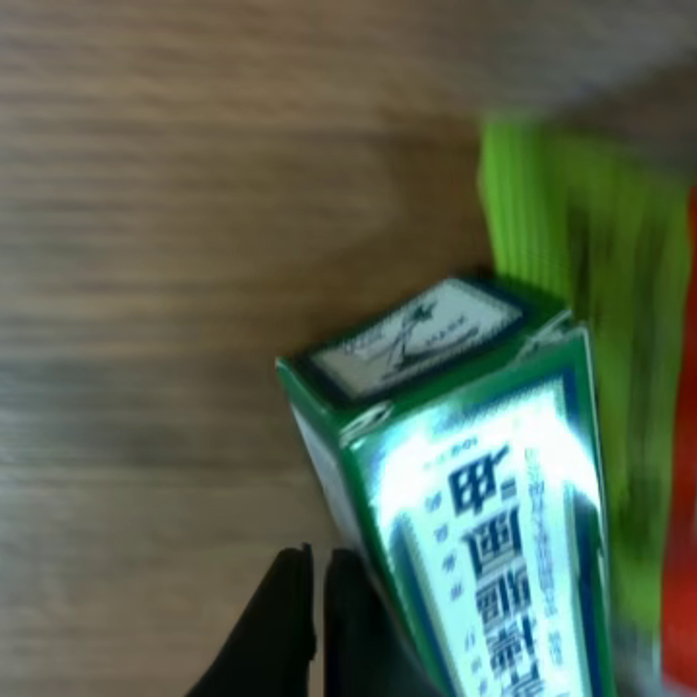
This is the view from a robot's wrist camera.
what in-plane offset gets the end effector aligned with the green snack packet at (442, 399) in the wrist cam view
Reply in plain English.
Centering the claw on the green snack packet at (442, 399) means moving it 1.5 cm right and 3.5 cm up.
